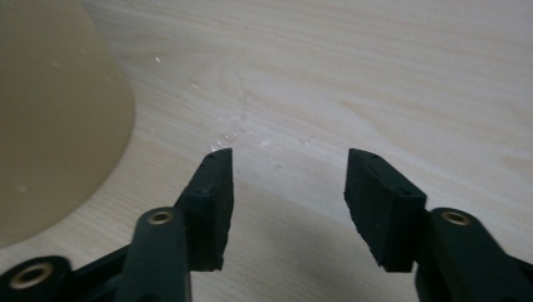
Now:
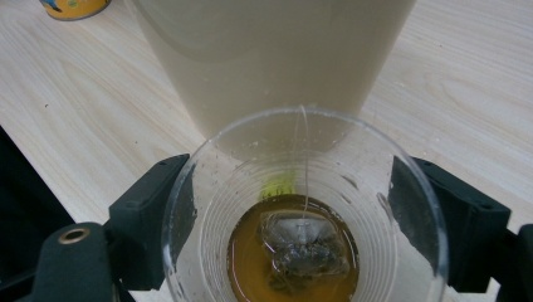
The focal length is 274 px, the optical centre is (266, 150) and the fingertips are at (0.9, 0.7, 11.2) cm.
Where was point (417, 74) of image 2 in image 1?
[213, 70]
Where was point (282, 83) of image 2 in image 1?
out of view
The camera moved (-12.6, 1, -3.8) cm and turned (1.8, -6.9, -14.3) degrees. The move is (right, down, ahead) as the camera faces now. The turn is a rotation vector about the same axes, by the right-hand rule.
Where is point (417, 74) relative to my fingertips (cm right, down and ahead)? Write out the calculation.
In image 1: (213, 70)
Lens distortion: small
With the camera's turn undone = (213, 70) rotated by (-1.8, 6.9, 14.3) degrees = (266, 74)
Disparity in x = 266 - 417 = -151 px
Pixels from centre = 266 - 266 = 0 px
Depth = (focal length * move right - pixels from centre * move ahead) / disparity = (274 * (-12.6) - 0 * (-3.8)) / (-151) = (-3452.4 - 0) / (-151) = -3452.4 / (-151) = 22.9 cm
Right of the camera: about 12.9 cm
Down from the camera: about -6.4 cm
From the fingertips = (right, down, depth) - fingertips = (12.9, -6.4, 22.9) - (0.9, 0.7, 11.2) = (12.0, -7.1, 11.7) cm
Between the fingers? no
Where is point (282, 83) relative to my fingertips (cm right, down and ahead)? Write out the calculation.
In image 1: out of view, so can't triangulate
Estimated depth: about 12.3 cm
Right of the camera = (x - centre x) * depth / focal length = (282 - 266) * 12.3 / 274 = 0.7 cm
Down from the camera = (y - centre y) * depth / focal length = (83 - 150) * 12.3 / 274 = -3.0 cm
From the fingertips = (right, down, depth) - fingertips = (0.7, -3.0, 12.3) - (0.9, 0.7, 11.2) = (-0.2, -3.7, 1.1) cm
Between the fingers? no
